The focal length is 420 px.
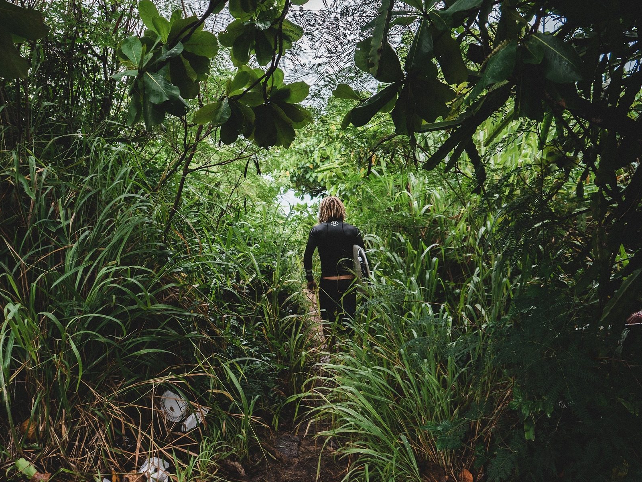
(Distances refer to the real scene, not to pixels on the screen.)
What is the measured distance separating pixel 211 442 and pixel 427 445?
3.81 ft

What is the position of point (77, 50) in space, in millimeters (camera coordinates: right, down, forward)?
(-1743, -1359, 2965)

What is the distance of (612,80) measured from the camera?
133 cm

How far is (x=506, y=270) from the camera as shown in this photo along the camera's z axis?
2382mm

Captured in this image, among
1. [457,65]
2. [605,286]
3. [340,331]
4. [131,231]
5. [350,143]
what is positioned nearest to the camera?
[457,65]

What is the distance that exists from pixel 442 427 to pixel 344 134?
7.34 ft

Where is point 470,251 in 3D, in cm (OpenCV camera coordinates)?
(123, 9, 353)

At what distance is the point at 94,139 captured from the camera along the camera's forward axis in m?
2.78

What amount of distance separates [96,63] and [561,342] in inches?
135

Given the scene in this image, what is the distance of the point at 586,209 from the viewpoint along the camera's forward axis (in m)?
1.77

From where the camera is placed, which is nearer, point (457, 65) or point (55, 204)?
point (457, 65)

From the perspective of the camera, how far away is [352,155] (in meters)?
4.01

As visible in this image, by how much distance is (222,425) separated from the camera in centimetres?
235

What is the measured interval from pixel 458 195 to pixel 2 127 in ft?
10.2

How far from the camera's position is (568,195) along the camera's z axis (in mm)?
2102

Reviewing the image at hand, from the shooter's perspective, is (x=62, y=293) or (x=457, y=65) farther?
(x=62, y=293)

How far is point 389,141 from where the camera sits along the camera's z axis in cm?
245

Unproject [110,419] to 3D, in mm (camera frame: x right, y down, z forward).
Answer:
(-1036, 874, 2040)

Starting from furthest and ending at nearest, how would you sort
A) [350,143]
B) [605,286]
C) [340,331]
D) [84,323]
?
[340,331] → [350,143] → [84,323] → [605,286]

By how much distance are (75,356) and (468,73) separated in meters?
2.13

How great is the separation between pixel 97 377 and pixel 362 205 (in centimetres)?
315

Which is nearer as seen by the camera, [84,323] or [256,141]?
[256,141]

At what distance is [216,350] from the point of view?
8.79 feet
